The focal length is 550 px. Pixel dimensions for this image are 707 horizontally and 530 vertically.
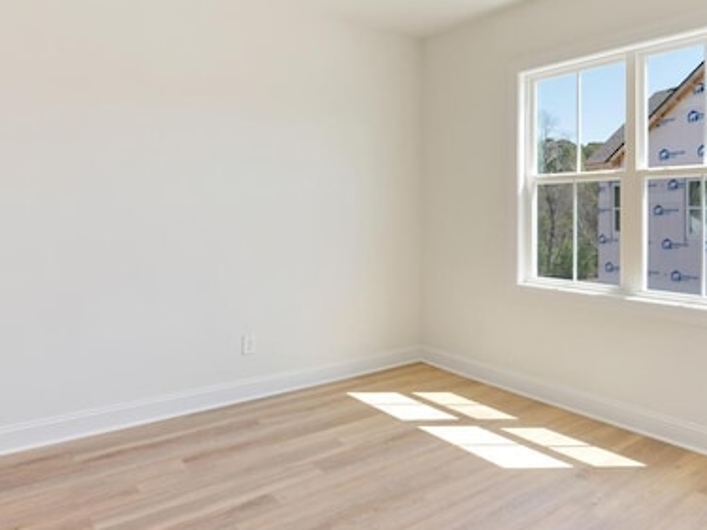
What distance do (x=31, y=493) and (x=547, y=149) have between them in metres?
3.37

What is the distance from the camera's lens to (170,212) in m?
3.33

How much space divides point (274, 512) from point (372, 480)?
0.47 metres

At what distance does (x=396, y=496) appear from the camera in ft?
8.08

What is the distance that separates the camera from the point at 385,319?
4348 millimetres

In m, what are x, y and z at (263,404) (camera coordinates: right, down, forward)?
(-0.55, 0.86, 3.62)

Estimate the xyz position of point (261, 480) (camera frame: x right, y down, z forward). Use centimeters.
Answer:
(-41, 96, 266)

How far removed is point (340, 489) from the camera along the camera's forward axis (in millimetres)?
2548

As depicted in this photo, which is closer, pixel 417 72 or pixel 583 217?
pixel 583 217

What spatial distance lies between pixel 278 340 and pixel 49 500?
1576 mm

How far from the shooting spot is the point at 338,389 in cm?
388

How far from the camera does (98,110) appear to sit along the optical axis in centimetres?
307

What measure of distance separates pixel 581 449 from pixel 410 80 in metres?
2.91

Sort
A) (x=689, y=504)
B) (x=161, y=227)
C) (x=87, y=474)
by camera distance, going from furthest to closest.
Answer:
(x=161, y=227) > (x=87, y=474) > (x=689, y=504)

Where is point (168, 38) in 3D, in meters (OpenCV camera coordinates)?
(-1.07, -1.34, 3.22)

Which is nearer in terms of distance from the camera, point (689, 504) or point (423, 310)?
point (689, 504)

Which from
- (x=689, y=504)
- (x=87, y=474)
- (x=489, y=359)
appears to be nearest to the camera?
(x=689, y=504)

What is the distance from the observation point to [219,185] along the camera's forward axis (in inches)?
137

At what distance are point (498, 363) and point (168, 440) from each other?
214 cm

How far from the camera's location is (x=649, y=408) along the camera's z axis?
2.97m

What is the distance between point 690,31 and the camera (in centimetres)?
262

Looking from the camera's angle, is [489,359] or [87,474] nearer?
[87,474]

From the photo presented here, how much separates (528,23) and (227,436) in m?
3.12
